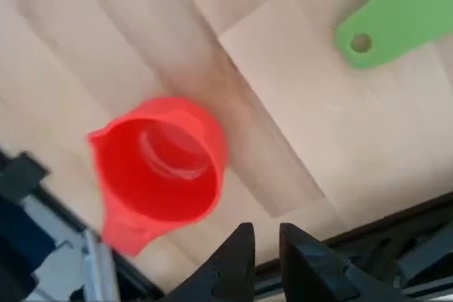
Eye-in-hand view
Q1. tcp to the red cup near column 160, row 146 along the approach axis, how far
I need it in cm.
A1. approximately 11.5cm

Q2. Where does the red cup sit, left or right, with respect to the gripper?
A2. left

